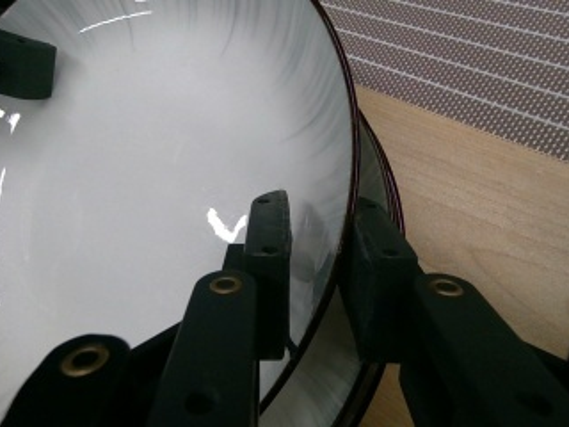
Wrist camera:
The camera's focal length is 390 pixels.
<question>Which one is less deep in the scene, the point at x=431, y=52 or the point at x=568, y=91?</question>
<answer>the point at x=568, y=91</answer>
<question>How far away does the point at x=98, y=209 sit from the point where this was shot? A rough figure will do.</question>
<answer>0.16m</answer>
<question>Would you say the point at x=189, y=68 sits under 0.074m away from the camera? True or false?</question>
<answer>false</answer>
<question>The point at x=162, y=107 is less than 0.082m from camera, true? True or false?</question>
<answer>false</answer>
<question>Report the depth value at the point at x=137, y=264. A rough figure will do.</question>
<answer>0.15m</answer>
